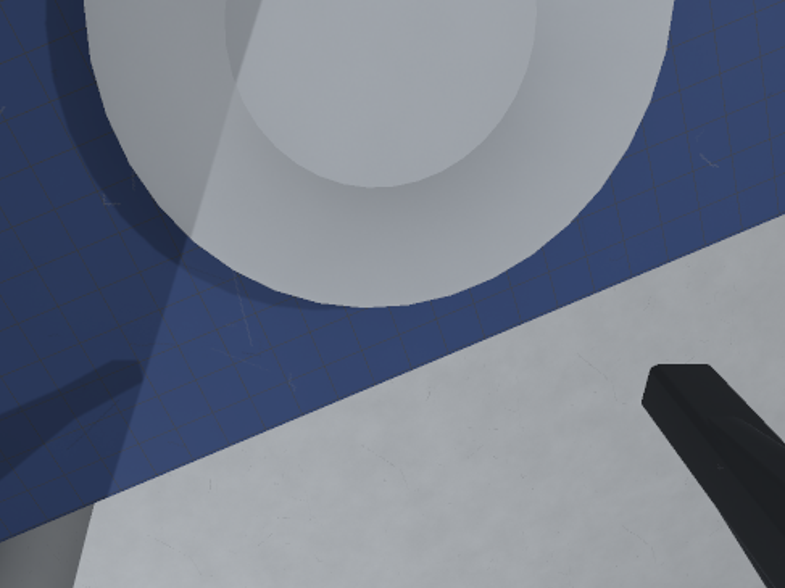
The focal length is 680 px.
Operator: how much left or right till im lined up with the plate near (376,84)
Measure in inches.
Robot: Just about 0.7 inches right.
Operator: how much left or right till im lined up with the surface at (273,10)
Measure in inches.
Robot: Just about 0.4 inches left.
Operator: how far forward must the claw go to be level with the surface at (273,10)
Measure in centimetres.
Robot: 10.5 centimetres.
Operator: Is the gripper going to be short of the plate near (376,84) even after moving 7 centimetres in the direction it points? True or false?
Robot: True
